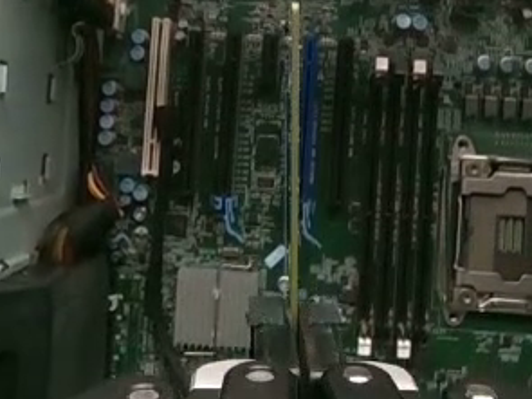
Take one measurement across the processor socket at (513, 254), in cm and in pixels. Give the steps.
Actual size ~ 8.2 cm
Endpoints: (513, 312), (515, 159)
Apparent size = sqrt((515 - 513)**2 + (312 - 159)**2) = 153 px
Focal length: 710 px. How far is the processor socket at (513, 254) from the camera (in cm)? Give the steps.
Depth = focal length * actual size / apparent size = 710 * 8.2 / 153 = 38.1 cm
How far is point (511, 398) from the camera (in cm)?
10.0
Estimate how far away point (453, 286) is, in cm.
38.3
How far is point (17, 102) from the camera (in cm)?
29.8
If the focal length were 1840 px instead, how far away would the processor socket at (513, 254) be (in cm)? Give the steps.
Depth = focal length * actual size / apparent size = 1840 * 8.2 / 153 = 98.6 cm
